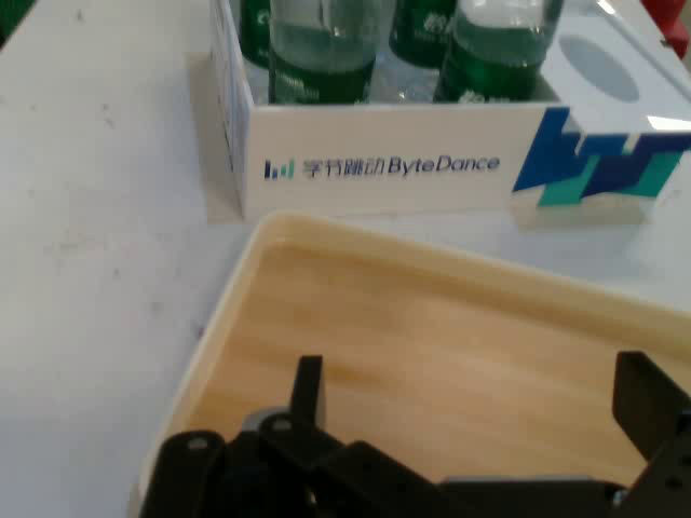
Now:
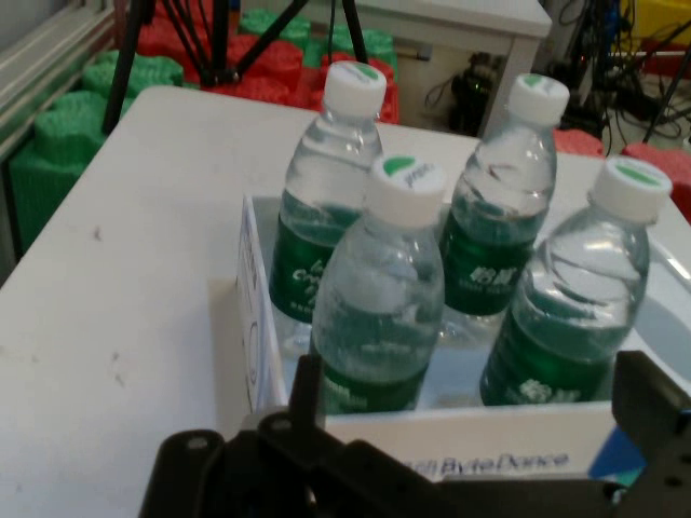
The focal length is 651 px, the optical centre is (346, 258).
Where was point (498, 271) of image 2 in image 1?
[449, 18]
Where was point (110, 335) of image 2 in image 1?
[98, 91]
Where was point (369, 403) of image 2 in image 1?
[321, 95]
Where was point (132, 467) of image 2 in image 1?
[126, 182]
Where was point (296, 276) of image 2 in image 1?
[261, 21]
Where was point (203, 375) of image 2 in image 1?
[184, 122]
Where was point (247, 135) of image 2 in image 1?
out of view
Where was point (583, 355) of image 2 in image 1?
[512, 58]
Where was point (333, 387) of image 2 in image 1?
[289, 83]
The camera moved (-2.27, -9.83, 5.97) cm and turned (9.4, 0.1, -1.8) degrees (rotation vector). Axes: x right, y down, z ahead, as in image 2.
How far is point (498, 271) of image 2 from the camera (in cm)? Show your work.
Same point in image 1: (449, 18)
Lens distortion: small
With the camera's turn undone = (449, 18) rotated by (-9.4, -0.1, 1.8) degrees = (449, 137)
Disparity in y = 137 - 271 = -134 px
Pixels from centre = 137 - 258 = -121 px
Depth = (focal length * move down - pixels from centre * move ahead) / disparity = (651 * (-9.83) - (-121) * 5.97) / (-134) = (-6399.33 - (-722.37)) / (-134) = -5676.96 / (-134) = 42.4 cm
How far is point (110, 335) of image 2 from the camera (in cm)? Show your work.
Same point in image 1: (98, 91)
Lens distortion: small
With the camera's turn undone = (98, 91) rotated by (-9.4, -0.1, 1.8) degrees = (107, 194)
Disparity in y = 194 - 335 = -141 px
Pixels from centre = 194 - 258 = -64 px
Depth = (focal length * move down - pixels from centre * move ahead) / disparity = (651 * (-9.83) - (-64) * 5.97) / (-141) = (-6399.33 - (-382.08)) / (-141) = -6017.25 / (-141) = 42.7 cm
